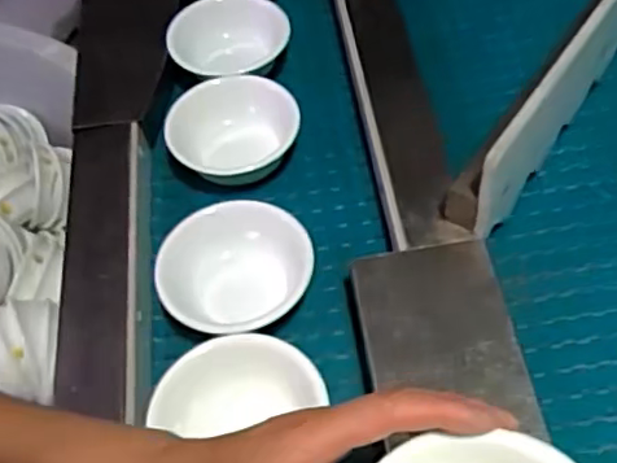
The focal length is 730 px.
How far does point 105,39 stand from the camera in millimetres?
689

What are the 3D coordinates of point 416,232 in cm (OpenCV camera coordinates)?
(7.9, 0.1, 53.2)

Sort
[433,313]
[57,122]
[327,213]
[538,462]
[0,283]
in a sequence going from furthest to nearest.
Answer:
[57,122]
[0,283]
[327,213]
[433,313]
[538,462]

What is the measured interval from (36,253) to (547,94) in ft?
1.917

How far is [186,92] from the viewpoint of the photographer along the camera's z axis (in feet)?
2.139

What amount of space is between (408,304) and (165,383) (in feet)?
0.564

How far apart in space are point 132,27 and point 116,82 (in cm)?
7.9

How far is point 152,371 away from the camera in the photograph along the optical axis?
53.4 centimetres

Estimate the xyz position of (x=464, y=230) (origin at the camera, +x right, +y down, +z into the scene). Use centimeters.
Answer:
(11.3, -0.1, 52.6)

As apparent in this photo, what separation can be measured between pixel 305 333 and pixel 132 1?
1.319 feet

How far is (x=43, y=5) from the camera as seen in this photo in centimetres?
132.4

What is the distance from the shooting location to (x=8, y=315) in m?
0.759

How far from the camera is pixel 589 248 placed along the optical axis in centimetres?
55.7

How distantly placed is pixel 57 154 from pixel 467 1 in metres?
0.854

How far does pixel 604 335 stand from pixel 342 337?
188 mm

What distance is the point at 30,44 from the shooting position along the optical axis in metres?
0.973

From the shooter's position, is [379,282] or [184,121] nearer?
[379,282]

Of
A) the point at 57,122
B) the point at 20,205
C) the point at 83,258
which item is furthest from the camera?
the point at 57,122

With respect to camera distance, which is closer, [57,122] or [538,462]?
[538,462]

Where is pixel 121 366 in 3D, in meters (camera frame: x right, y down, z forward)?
(-0.132, 0.095, 0.514)

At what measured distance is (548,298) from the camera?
0.539 m

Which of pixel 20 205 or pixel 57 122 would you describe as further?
pixel 57 122

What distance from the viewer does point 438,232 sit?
20.83 inches
